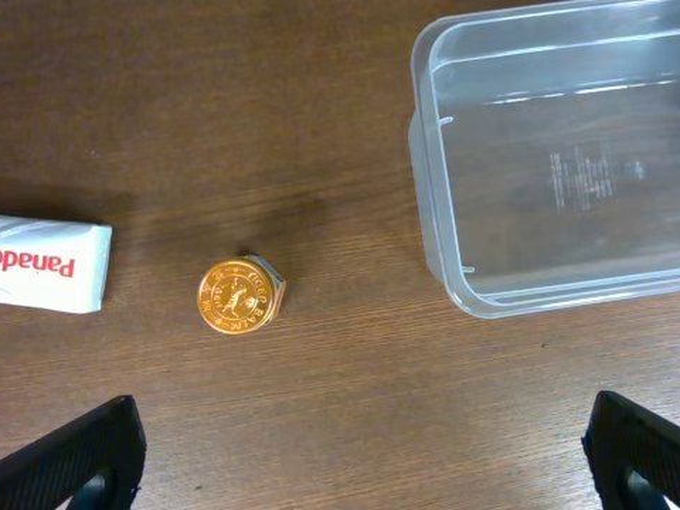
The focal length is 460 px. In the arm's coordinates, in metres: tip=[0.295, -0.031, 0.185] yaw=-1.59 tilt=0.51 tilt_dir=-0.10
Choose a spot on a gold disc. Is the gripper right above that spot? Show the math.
Gold disc: at (241, 296)
Going straight down, the gripper lands at: (354, 325)
Gap right in the picture ≈ -0.058 m
Gap up in the picture ≈ 0.020 m
Picture right, in the arm's axes = (cos(yaw), sin(yaw)) = (cos(-1.59), sin(-1.59)) = (-0.019, -1.000)
Picture up, in the arm's axes = (-sin(yaw), cos(yaw)) = (1.000, -0.019)
Move = gap right × picture right + gap up × picture up = -0.058 × (-0.019, -1.000) + 0.020 × (1.000, -0.019) = (0.021, 0.058) m
Target = tip + move = (0.295, -0.031) + (0.021, 0.058) = (0.316, 0.027) m
Distance to move = √(0.021² + 0.058²) = 0.062 m
Lined up (within 0.02 m)? 0.062 ≥ 0.02, so no
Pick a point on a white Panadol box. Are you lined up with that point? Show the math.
White Panadol box: at (7, 258)
Going straight down, the gripper lands at: (354, 325)
Gap right in the picture ≈ -0.192 m
Gap up in the picture ≈ 0.038 m
Picture right, in the arm's axes = (cos(yaw), sin(yaw)) = (cos(-1.59), sin(-1.59)) = (-0.019, -1.000)
Picture up, in the arm's axes = (-sin(yaw), cos(yaw)) = (1.000, -0.019)
Move = gap right × picture right + gap up × picture up = -0.192 × (-0.019, -1.000) + 0.038 × (1.000, -0.019) = (0.042, 0.191) m
Target = tip + move = (0.295, -0.031) + (0.042, 0.191) = (0.337, 0.160) m
Distance to move = √(0.042² + 0.191²) = 0.196 m
Lined up (within 0.02 m)? 0.196 ≥ 0.02, so no
